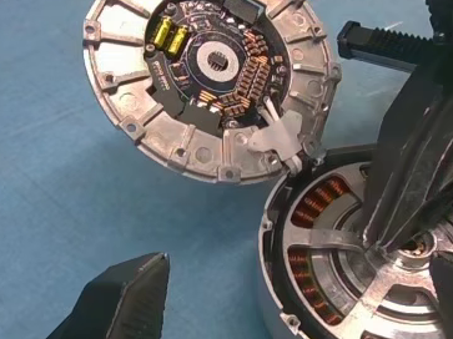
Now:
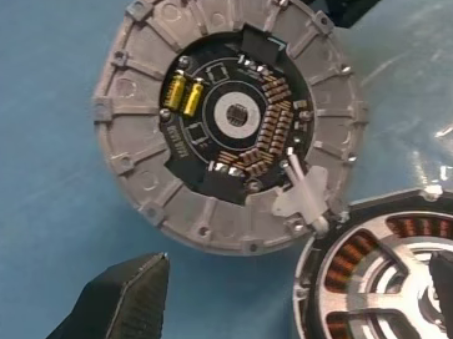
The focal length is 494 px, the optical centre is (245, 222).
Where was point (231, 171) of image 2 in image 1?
[210, 109]
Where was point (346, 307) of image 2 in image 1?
[308, 241]
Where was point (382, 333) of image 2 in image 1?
[340, 267]
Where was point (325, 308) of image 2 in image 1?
[288, 240]
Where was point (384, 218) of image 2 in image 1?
[358, 166]
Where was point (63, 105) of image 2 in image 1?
[66, 43]
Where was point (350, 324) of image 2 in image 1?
[311, 257]
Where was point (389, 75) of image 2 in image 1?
hidden
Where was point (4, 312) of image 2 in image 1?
out of view
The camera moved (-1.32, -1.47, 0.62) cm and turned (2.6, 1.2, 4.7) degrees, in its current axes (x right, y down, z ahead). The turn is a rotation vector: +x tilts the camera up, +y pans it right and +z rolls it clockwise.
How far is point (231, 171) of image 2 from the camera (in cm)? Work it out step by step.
In image 1: (210, 109)
Lens distortion: small
Corrected for the turn = (210, 109) rotated by (-2.6, -1.2, -4.7) degrees = (192, 136)
Disparity in x = 192 − 231 = -39 px
Pixels from centre = 192 − 245 = -53 px
Depth = (focal length × move right − pixels from centre × move ahead) / disparity = (494 × (-1.32) − (-53) × 0.62) / (-39) = (-652.08 − (-32.86)) / (-39) = -619.22 / (-39) = 15.9 cm
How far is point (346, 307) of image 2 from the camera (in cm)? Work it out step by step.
In image 1: (308, 241)
Lens distortion: small
Corrected for the turn = (308, 241) rotated by (-2.6, -1.2, -4.7) degrees = (300, 259)
Disparity in y = 259 − 307 = -48 px
Pixels from centre = 259 − 222 = 37 px
Depth = (focal length × move down − pixels from centre × move ahead) / disparity = (494 × (-1.47) − 37 × 0.62) / (-48) = (-726.18 − 22.94) / (-48) = -749.12 / (-48) = 15.6 cm
